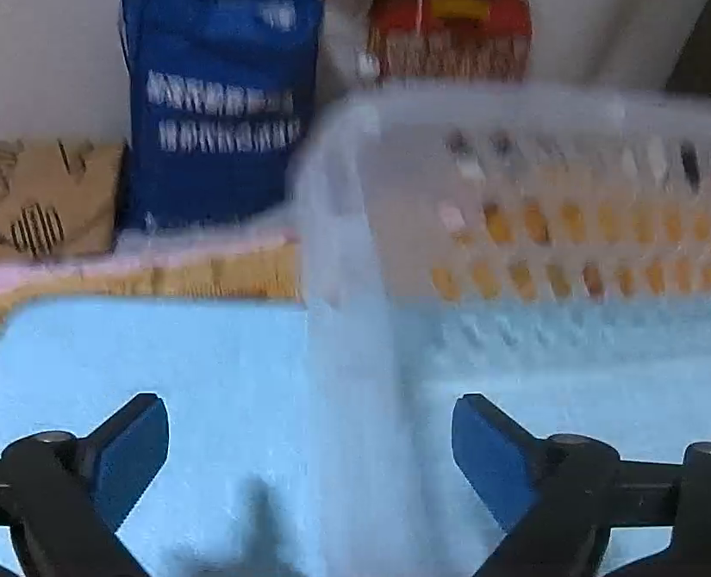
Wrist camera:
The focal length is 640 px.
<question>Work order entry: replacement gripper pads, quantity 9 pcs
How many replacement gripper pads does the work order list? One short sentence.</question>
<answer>The work order lists 9 pcs.</answer>
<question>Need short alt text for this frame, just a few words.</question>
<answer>Gripper over translucent basket on blue surface</answer>
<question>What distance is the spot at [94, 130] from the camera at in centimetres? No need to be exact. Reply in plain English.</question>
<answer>Estimated at 89 cm.</answer>
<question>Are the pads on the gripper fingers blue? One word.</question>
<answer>Yes</answer>
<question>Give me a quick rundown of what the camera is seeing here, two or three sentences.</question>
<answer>A translucent white plastic basket with slotted sides sits on a light blue surface, between and beyond two dark gripper fingers with blue pads. Behind it are a dark blue bag with white lettering, a brown cardboard box and a red item. The image is somewhat blurry.</answer>
